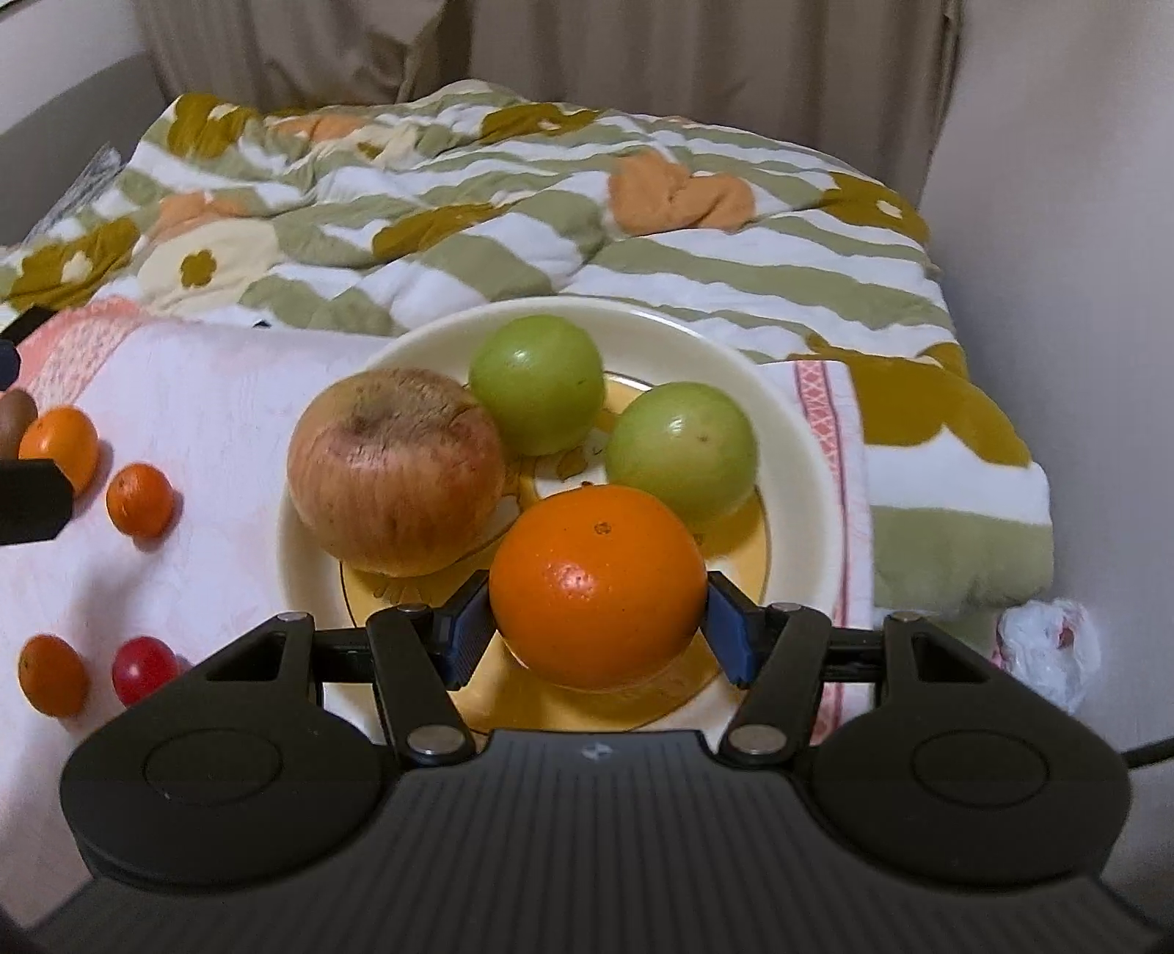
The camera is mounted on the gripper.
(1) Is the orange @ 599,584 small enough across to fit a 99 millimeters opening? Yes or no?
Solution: yes
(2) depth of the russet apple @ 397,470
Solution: That's 14.2 centimeters.
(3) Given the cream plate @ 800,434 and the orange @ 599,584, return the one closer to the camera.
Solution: The orange is closest.
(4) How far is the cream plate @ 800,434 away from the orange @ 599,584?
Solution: I'd say 11.6 centimeters.
